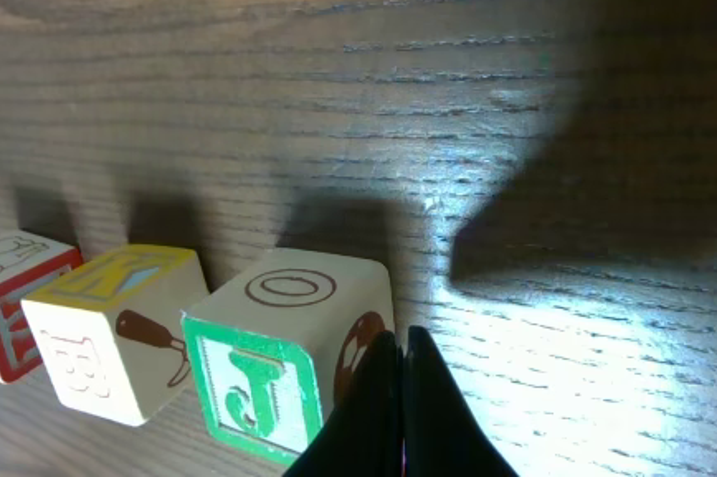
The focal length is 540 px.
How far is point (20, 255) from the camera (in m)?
0.154
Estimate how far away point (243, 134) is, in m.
0.117
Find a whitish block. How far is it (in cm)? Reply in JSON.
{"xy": [281, 330], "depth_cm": 9.0}
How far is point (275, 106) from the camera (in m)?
0.110
